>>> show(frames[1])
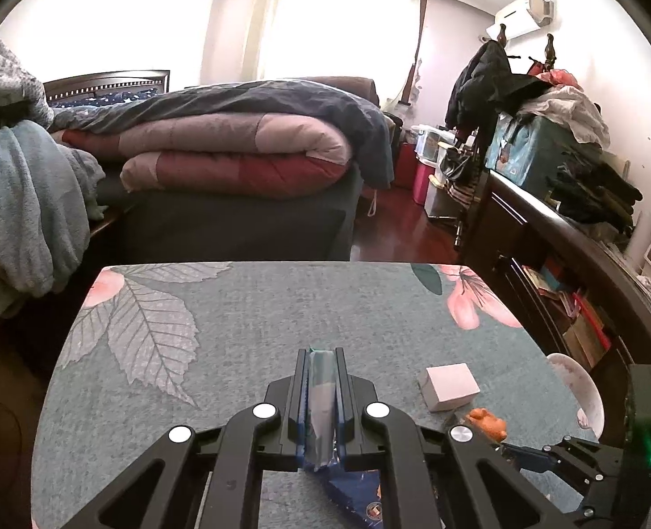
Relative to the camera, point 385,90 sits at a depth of 2476 millimeters.
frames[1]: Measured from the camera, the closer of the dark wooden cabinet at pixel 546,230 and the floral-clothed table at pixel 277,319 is the floral-clothed table.
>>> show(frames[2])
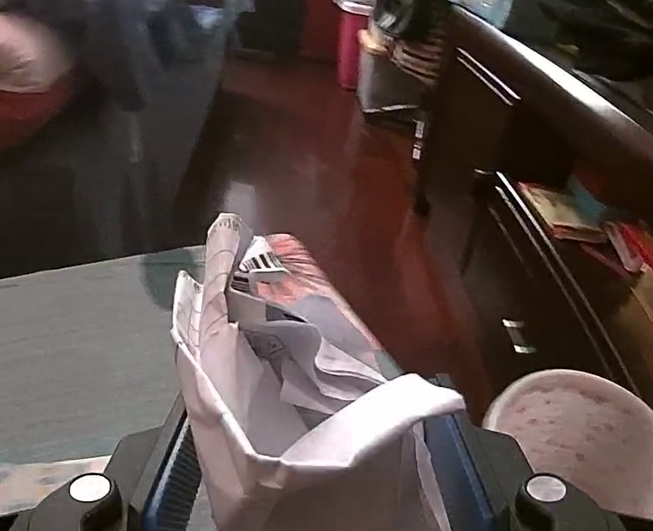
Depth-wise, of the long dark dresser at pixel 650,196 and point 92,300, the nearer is point 92,300.
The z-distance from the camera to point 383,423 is 84 millimeters.
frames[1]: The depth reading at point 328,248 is 565 millimeters.
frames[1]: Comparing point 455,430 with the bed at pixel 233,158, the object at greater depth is the bed at pixel 233,158.
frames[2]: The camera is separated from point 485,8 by 1023 millimeters.
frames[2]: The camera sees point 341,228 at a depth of 1490 millimeters.
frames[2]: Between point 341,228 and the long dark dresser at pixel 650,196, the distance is 999 millimeters.
